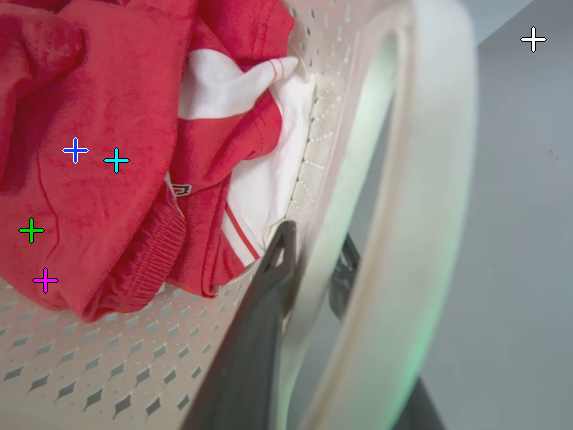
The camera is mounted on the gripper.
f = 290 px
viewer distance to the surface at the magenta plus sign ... 7.1 inches.
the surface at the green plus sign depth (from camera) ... 7.1 inches.
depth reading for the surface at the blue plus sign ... 6.9 inches.
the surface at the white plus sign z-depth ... 13.8 inches.
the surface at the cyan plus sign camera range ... 7.0 inches.
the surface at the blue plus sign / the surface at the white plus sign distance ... 20.2 inches.
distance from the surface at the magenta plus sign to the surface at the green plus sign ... 1.2 inches.
